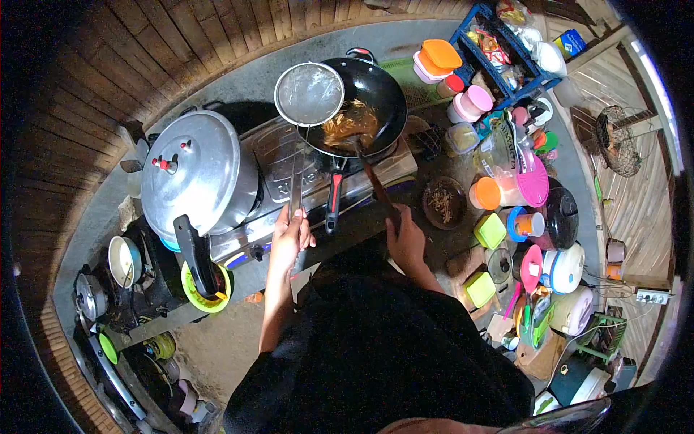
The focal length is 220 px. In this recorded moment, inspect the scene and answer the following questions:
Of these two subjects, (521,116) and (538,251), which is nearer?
(521,116)

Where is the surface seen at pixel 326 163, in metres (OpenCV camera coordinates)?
(-0.070, -0.180, 0.621)

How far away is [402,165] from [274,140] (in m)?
0.399

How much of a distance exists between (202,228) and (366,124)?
20.02 inches

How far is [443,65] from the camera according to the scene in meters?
0.638

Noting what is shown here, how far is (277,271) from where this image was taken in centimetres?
34.6

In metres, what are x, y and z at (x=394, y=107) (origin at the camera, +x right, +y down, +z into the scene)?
(0.134, -0.357, 0.598)

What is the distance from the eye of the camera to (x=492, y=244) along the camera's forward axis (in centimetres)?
70.6

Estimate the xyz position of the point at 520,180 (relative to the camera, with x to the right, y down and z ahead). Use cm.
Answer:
(59.2, -15.6, 59.5)

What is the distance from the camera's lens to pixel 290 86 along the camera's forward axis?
389 millimetres

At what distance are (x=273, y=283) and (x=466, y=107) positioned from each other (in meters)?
0.844

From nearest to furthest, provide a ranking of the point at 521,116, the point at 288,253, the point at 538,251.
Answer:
1. the point at 288,253
2. the point at 521,116
3. the point at 538,251

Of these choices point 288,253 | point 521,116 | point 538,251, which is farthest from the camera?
point 538,251

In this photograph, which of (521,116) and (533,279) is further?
(533,279)

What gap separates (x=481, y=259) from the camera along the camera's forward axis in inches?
29.99

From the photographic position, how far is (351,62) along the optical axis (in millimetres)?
578

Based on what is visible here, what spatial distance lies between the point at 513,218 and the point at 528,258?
222mm

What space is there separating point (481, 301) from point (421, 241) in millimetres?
490

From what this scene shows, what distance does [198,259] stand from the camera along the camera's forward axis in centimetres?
36.9

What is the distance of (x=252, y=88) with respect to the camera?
0.573 meters

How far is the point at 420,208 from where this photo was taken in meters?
0.754

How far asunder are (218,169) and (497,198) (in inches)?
35.17

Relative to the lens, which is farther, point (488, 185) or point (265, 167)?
point (488, 185)
